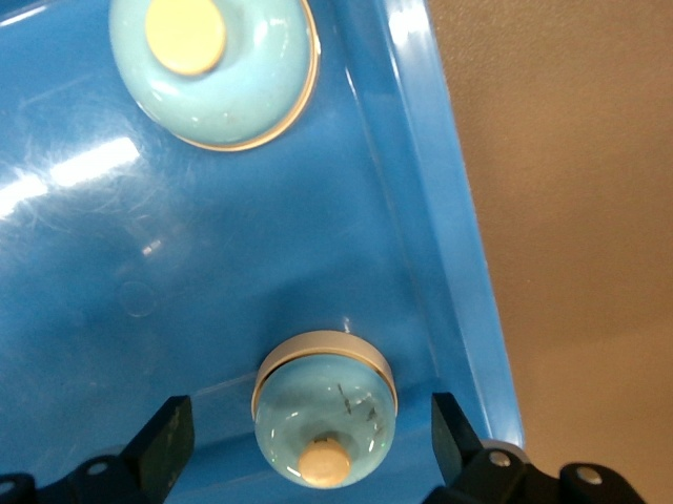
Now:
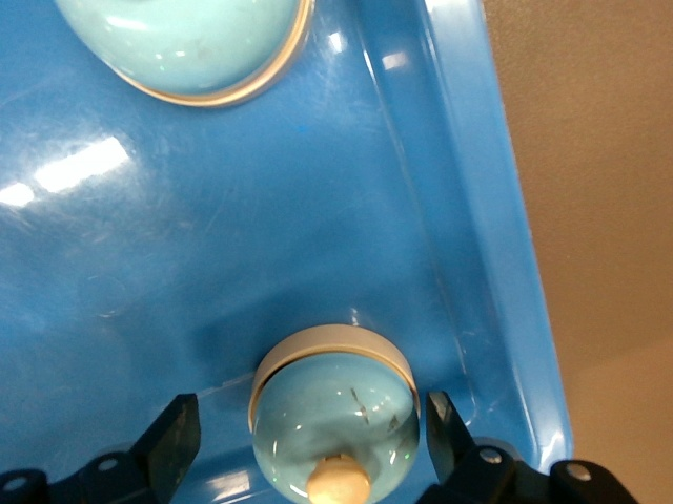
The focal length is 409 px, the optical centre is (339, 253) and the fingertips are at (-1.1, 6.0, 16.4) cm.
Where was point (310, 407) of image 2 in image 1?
[304, 399]
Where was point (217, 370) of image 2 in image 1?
[226, 366]
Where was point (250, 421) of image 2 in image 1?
[253, 410]
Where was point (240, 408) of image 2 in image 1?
[244, 399]
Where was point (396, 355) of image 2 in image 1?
[379, 357]
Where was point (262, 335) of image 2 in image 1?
[265, 337]
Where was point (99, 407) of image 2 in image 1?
[125, 395]
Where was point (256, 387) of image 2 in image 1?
[258, 382]
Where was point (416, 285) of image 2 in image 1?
[398, 297]
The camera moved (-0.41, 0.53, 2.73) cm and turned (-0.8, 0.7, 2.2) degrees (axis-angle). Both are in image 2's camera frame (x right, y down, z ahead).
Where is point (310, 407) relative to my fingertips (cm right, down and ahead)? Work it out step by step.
In image 1: (304, 399)
Lens distortion: small
With the camera's turn undone = (304, 399) rotated by (0.8, -0.7, -2.2) degrees = (305, 394)
Disparity in y = 394 - 407 = -13 px
Pixels from centre = 394 - 253 = 141 px
Depth = (focal length · move down - pixels from centre · move ahead) / disparity = (409 · 0.53 - 141 · 2.73) / (-13) = (216.77 - 384.93) / (-13) = -168.16 / (-13) = 12.9 cm
Right of the camera = (x - centre x) · depth / focal length = (310 - 339) · 12.9 / 409 = -0.9 cm
Down from the camera = (y - centre y) · depth / focal length = (407 - 253) · 12.9 / 409 = 4.9 cm
From the fingertips = (right, down, depth) - fingertips = (-0.9, 4.9, 12.9) - (-1.1, 6.0, 16.4) = (0.2, -1.1, -3.5) cm
Is that point where the fingertips would close? maybe
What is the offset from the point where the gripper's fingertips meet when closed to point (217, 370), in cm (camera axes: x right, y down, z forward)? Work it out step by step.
In image 1: (226, 366)
Lens distortion: small
With the camera's turn undone = (226, 366) rotated by (0.8, -0.7, -2.2) degrees = (225, 365)
Disparity in x = 225 - 217 = 8 px, too small to triangulate
Depth ≈ 15.6 cm
Right of the camera = (x - centre x) · depth / focal length = (217 - 339) · 15.6 / 409 = -4.7 cm
Down from the camera = (y - centre y) · depth / focal length = (370 - 253) · 15.6 / 409 = 4.5 cm
From the fingertips = (right, down, depth) - fingertips = (-4.7, 4.5, 15.6) - (-1.1, 6.0, 16.4) = (-3.6, -1.5, -0.8) cm
Is that point where the fingertips would close? maybe
